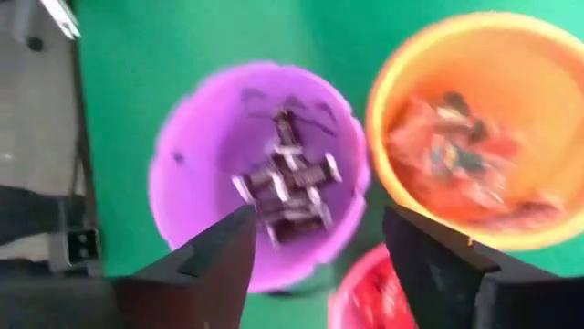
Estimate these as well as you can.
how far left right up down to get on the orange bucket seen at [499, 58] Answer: 153 mm right / 54 mm up
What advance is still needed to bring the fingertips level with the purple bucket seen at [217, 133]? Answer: 191 mm
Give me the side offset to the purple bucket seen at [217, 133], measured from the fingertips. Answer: 90 mm left
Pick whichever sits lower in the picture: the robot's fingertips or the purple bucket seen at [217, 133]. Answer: the robot's fingertips
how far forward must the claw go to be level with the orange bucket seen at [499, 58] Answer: 158 mm
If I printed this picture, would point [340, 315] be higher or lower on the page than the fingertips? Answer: lower
